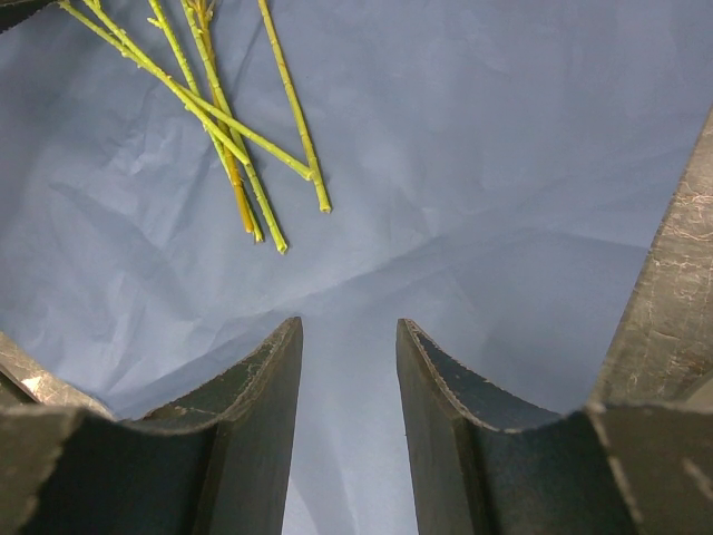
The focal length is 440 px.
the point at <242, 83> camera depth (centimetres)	29.7
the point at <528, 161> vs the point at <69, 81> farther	point at <69, 81>
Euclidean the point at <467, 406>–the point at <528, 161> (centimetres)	19.5
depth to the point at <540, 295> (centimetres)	22.9
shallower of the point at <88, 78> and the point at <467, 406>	point at <467, 406>
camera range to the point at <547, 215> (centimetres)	23.1
